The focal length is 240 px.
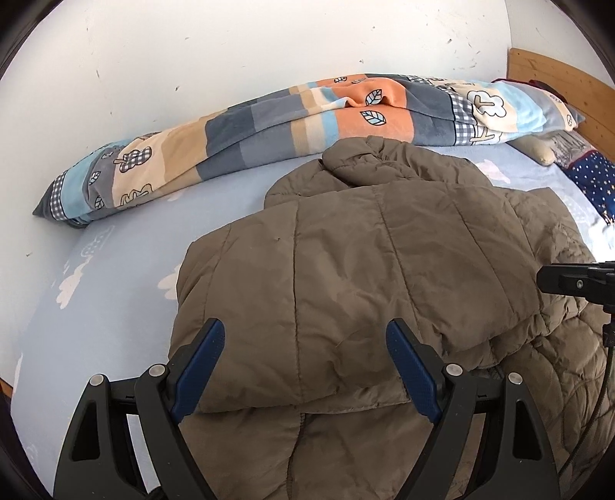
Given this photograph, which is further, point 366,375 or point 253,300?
point 253,300

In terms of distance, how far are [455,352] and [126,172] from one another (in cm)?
65.5

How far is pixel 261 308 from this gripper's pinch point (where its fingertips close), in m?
0.034

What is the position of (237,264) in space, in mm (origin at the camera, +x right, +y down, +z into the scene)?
(-54, 6, 180)

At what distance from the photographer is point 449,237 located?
149 mm

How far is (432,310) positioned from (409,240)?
0.177ft

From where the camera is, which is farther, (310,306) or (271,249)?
(271,249)

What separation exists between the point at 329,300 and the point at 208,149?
452mm

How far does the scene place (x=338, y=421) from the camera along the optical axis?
12.0 cm

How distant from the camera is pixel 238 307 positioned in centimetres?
15.3

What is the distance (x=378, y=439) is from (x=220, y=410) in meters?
0.101

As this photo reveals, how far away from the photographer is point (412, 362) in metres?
0.081

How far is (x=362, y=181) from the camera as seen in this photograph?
0.249 metres

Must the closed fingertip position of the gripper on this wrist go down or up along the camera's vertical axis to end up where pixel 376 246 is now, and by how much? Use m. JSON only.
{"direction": "up", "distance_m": 0.042}

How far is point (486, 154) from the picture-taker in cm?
41.2

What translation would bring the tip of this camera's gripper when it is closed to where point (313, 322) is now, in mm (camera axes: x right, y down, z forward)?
(4, 4, 4)

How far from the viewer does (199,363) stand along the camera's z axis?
0.079m

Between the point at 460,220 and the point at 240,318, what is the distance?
0.596 ft

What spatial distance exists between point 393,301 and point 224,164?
462 mm

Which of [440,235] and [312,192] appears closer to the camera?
[440,235]

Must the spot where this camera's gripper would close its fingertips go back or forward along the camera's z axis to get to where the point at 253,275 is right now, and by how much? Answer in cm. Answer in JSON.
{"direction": "forward", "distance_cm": 3.7}

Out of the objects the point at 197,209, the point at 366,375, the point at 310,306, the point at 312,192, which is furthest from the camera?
the point at 197,209

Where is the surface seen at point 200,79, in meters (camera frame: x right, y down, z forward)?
(-0.409, -0.682, 0.652)

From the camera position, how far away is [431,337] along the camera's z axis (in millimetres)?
115

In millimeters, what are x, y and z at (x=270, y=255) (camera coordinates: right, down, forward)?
(-27, -1, 176)

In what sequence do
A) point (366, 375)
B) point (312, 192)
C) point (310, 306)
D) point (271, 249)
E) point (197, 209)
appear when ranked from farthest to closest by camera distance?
point (197, 209), point (312, 192), point (271, 249), point (310, 306), point (366, 375)

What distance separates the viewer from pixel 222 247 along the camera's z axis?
0.204 m
